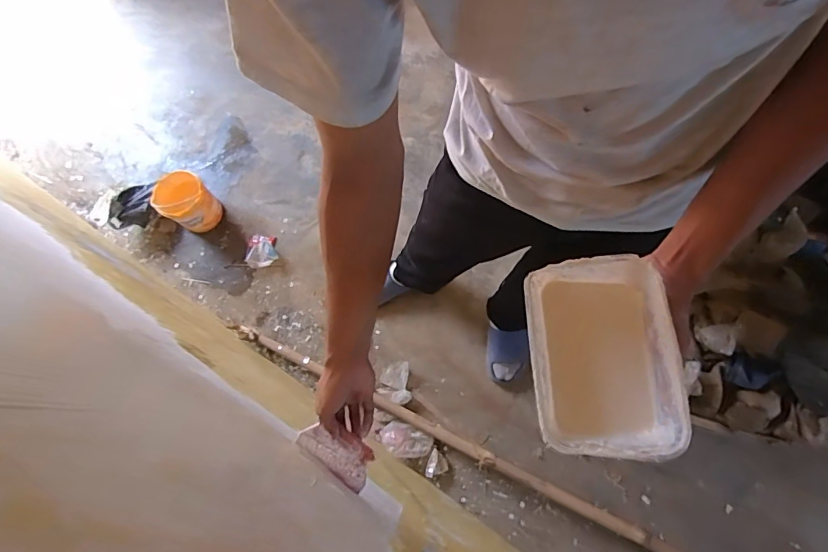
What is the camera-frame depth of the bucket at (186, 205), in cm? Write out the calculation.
Edges: (155, 183), (221, 219)
Real size parallel to the image plane ≈ 24.2 cm
Size in pixels = sqrt((221 - 155)^2 + (219 - 183)^2) = 75 px
Focal length ≈ 460 px
Distance = focal length * real size / size in pixels = 460 * 24.2 / 75 = 148.4 cm
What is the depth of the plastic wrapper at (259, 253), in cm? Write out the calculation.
Edges: (245, 256), (279, 257)
Real size parallel to the image plane ≈ 11.2 cm
Size in pixels = sqrt((279 - 245)^2 + (257 - 256)^2) = 34 px
Distance = focal length * real size / size in pixels = 460 * 11.2 / 34 = 151.5 cm
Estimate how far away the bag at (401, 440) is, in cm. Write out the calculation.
Edges: (381, 428), (428, 455)
Real size parallel to the image plane ≈ 15.0 cm
Size in pixels = sqrt((428 - 381)^2 + (455 - 428)^2) = 54 px
Distance = focal length * real size / size in pixels = 460 * 15.0 / 54 = 127.8 cm
